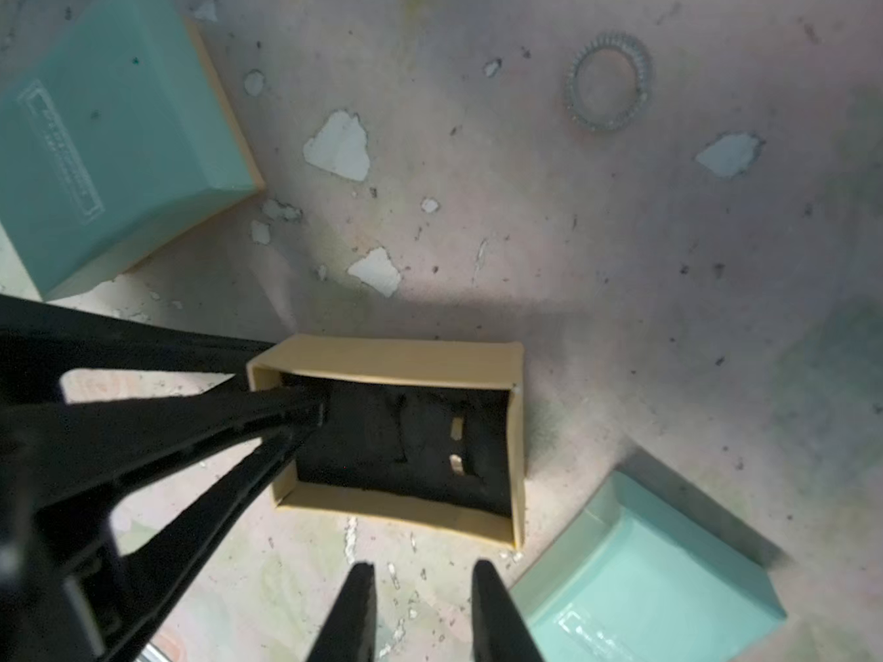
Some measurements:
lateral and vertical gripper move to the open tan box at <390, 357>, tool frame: left by 0.007 metres / up by 0.020 metres
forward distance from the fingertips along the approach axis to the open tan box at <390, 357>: 0.053 metres
